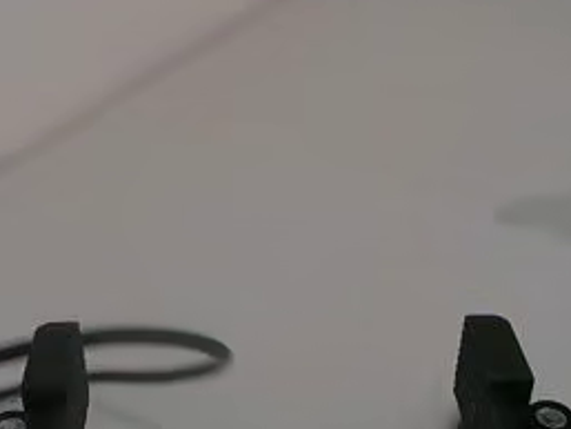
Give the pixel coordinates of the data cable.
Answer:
[194,338]

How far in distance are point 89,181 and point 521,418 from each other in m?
0.350

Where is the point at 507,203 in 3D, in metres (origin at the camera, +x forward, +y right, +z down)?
(0.371, 0.093, -0.004)

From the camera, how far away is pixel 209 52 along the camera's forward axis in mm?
571

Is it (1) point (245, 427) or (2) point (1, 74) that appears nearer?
(1) point (245, 427)

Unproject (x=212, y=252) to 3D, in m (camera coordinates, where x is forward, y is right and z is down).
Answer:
(0.389, -0.033, 0.017)

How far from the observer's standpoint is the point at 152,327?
356mm

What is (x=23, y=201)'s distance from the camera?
465 mm

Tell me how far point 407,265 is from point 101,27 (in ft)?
0.906

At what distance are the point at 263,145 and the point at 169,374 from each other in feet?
0.526

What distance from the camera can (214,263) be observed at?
38.3 cm

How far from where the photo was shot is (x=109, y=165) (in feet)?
1.561

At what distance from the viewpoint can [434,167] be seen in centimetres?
40.5

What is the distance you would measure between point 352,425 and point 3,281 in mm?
196

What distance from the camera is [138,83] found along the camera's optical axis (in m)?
0.556

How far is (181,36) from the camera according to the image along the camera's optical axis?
1.877ft

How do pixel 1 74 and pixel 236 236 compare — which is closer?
pixel 236 236
